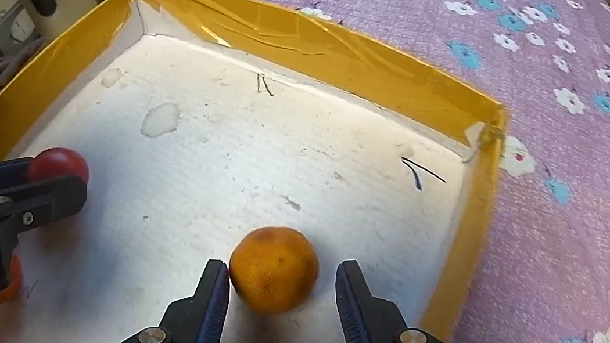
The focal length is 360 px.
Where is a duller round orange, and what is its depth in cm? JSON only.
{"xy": [275, 277], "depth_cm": 10.8}
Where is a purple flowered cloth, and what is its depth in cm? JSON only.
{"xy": [571, 197], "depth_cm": 14.3}
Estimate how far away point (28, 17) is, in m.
1.411
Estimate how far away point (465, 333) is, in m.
0.122
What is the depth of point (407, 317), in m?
0.127
